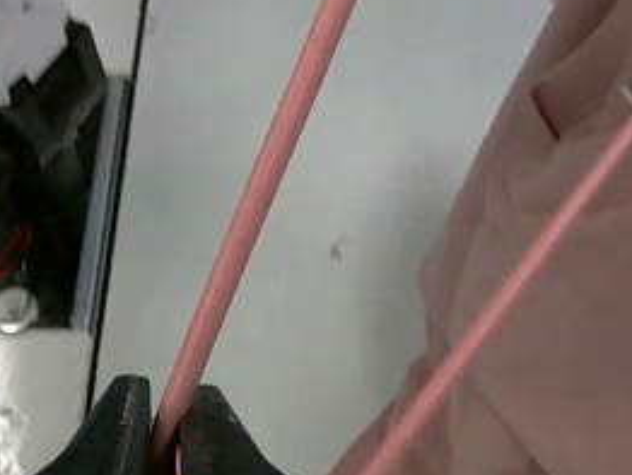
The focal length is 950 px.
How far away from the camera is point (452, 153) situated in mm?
639

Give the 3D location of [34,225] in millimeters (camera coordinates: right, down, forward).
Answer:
(-176, -8, 578)

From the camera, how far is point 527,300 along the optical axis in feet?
1.030

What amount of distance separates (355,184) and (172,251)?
12.6 centimetres

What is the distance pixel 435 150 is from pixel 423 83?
5.8cm

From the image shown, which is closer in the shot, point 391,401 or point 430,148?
point 391,401

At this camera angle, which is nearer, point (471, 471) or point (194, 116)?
point (471, 471)

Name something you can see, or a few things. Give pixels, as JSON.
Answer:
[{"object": "rod", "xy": [331, 30]}]

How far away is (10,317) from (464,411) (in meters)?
0.310

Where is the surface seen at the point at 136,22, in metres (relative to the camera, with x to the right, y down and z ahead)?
(-0.132, -0.157, 0.688)

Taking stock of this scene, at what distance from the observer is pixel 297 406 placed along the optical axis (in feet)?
1.772

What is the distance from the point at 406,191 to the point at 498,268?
1.000ft

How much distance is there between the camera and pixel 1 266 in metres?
0.570

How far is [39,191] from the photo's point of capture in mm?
550

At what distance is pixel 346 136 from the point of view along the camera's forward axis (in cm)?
64.4

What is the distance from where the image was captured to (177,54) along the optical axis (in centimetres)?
67.9

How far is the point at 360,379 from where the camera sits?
0.550 meters

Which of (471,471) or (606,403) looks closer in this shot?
(606,403)
